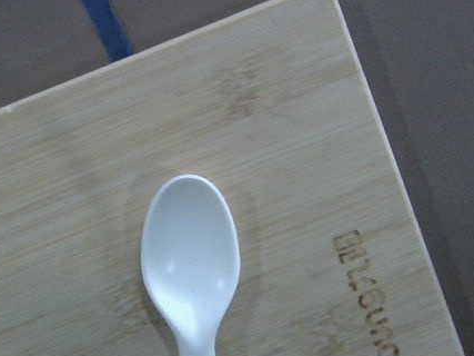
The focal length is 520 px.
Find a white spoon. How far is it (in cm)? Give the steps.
Location: (190, 243)
Opposite edges: (152, 300), (230, 300)
Span in the image = 230 − 152 = 78 px
Physical span ≈ 2.7 cm
Depth = focal length × physical span / span in the image = 520 × 2.7 / 78 = 18.0 cm
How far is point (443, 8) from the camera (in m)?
0.192
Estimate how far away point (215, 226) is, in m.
0.181
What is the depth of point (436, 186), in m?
0.198
